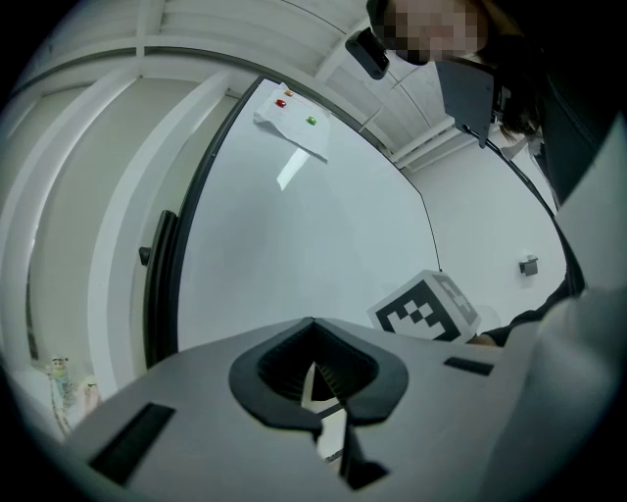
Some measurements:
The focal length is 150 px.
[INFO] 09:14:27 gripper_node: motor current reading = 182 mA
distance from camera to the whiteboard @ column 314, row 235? ~26.7 cm.
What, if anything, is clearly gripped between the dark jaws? Nothing that can be clearly made out.
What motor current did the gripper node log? The gripper node logged a motor current of 182 mA.
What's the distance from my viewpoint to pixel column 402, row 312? ~10.2 cm.
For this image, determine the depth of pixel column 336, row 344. ~7.7 cm.
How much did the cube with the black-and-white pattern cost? The photo can't tell me what the patterned cube cost.
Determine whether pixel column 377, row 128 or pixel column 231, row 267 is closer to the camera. Pixel column 231, row 267.
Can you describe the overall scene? A fisheye view looks past a dark-jawed gripper towards a big, glossy white panel with a dark frame, in a room with pale walls and a white ceiling. Paper with small colourful pieces on it is near the top of the panel, and a cube with a black-and-white pattern is near its lower right. A person with a blurred face is at the upper right.
